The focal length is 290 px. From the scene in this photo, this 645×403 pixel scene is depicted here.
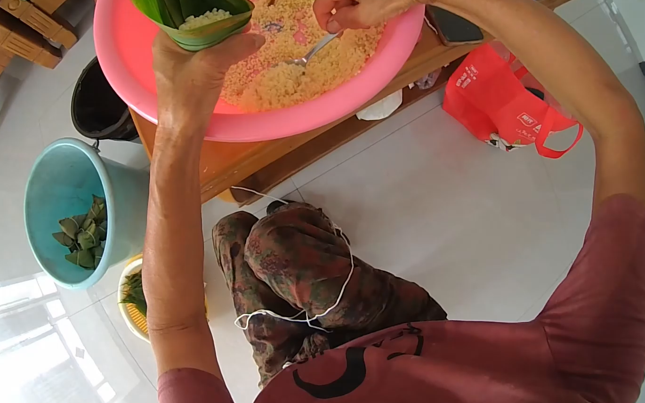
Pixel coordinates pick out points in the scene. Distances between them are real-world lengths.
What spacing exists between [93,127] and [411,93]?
0.800 m

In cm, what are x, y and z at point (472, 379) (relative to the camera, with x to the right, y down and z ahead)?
(11.2, 12.7, 15.9)

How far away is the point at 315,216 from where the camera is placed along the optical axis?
0.451 meters

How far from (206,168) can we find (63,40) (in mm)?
1171

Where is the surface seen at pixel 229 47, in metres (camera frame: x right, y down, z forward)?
(-0.063, -0.110, 0.178)

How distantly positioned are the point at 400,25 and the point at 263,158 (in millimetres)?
222

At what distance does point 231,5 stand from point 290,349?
0.474m

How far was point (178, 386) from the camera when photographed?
186 mm

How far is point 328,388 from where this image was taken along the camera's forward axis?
25.4 centimetres

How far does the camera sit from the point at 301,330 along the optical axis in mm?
437

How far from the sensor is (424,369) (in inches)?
7.85

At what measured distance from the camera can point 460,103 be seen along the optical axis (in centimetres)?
71.0

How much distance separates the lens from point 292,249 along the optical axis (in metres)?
0.369

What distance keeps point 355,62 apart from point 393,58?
4.8 centimetres

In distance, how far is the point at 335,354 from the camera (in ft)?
0.964

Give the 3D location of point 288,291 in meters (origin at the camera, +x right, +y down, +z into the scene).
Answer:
(-0.043, 0.122, 0.380)

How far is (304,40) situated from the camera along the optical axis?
322mm
